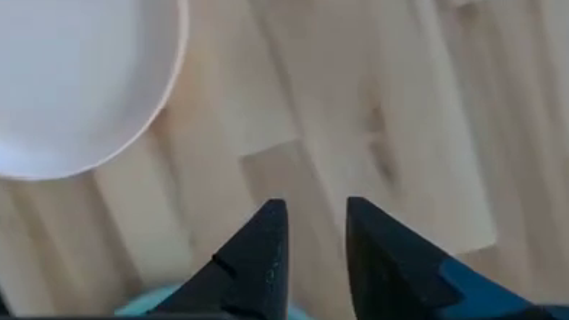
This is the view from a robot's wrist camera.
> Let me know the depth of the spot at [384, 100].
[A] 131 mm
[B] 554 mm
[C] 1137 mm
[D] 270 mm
[D] 270 mm
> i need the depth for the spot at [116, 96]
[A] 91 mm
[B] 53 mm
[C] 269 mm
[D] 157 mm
[C] 269 mm
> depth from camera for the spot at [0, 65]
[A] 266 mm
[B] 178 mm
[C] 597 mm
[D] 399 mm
[A] 266 mm
